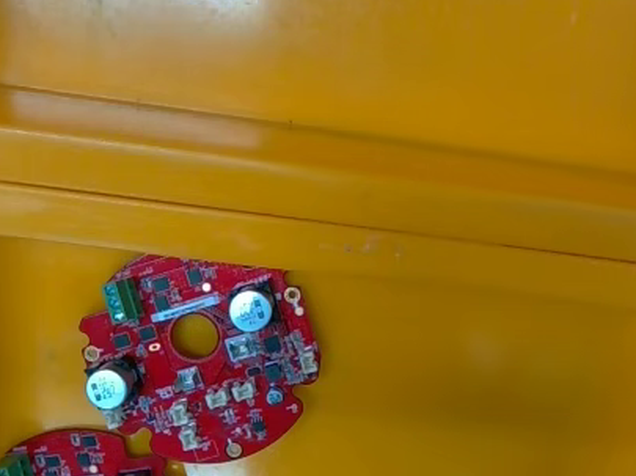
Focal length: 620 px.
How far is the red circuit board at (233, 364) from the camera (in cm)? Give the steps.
True size ≈ 9.4 cm
Endpoints: (84, 350), (316, 372)
Size in the image = √((316 - 84)² + (372 - 350)²) = 233 px
Distance from the camera = focal length × true size / size in the image = 620 × 9.4 / 233 = 25.0 cm
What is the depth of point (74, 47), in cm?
21.4
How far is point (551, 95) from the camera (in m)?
0.225
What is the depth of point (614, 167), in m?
0.235
